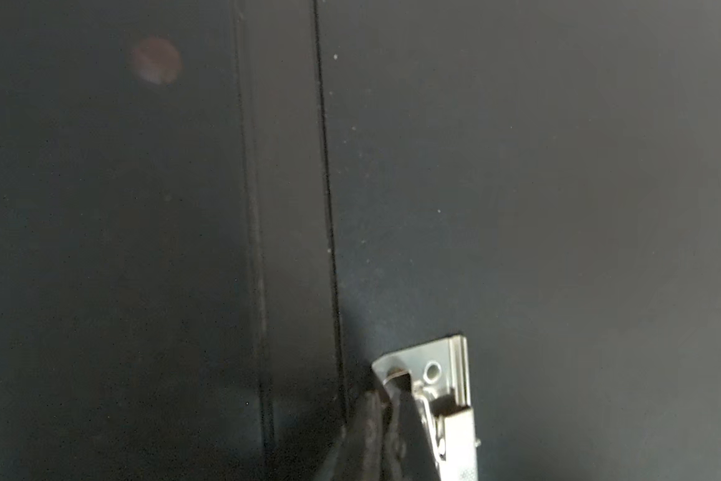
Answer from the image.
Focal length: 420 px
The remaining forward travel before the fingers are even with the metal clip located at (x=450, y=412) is 1 centimeter.
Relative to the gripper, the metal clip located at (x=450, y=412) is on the right.
